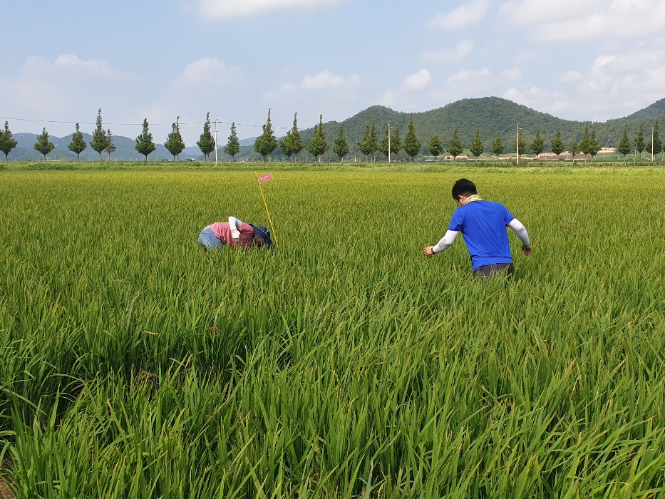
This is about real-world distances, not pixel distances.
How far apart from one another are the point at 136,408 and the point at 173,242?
13.3ft

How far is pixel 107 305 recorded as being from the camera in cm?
316

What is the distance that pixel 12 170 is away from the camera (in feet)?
131

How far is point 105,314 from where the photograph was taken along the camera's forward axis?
2.95 meters

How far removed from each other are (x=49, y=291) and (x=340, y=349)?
2.08 m

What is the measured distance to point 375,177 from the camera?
2950cm

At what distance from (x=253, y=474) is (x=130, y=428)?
0.44 m

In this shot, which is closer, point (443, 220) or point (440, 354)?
point (440, 354)

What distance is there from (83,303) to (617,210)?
9.63m

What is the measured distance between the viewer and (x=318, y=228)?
722 centimetres

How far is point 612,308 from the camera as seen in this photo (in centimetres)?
311

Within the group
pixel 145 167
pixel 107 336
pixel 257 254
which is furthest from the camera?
pixel 145 167

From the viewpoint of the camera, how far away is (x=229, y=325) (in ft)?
9.23

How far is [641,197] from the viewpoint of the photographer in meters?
14.2

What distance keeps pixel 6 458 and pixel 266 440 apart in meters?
1.12

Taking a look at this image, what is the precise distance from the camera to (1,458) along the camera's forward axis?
5.38 feet

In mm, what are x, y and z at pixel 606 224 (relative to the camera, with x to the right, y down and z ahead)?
(3759, -338, 8001)

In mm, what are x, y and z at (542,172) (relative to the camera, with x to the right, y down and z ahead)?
(13576, -4993, 37642)

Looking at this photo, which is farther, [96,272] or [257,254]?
[257,254]

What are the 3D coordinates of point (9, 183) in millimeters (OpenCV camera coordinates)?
(-11141, -2276, 20278)

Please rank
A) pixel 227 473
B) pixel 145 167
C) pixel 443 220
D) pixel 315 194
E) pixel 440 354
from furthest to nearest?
pixel 145 167 → pixel 315 194 → pixel 443 220 → pixel 440 354 → pixel 227 473

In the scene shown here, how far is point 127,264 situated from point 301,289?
1.77 meters

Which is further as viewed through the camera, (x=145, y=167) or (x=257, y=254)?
(x=145, y=167)
